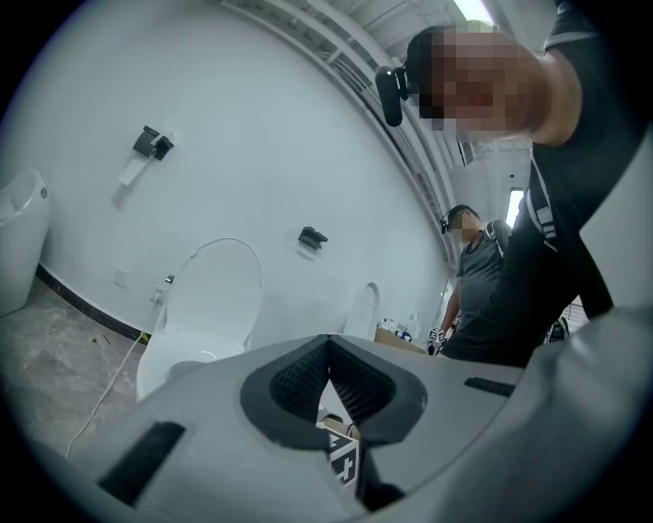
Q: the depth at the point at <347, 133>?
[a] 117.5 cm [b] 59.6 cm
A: [a]
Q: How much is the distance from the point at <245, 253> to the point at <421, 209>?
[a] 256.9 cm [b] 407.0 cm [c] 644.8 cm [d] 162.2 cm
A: [a]
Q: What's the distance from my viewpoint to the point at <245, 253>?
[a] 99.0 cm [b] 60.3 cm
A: [b]
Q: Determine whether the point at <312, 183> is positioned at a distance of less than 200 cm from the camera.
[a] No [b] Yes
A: [b]
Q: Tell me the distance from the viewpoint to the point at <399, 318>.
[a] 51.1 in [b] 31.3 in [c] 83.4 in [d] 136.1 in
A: [c]
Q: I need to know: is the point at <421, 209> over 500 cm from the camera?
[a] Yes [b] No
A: [b]
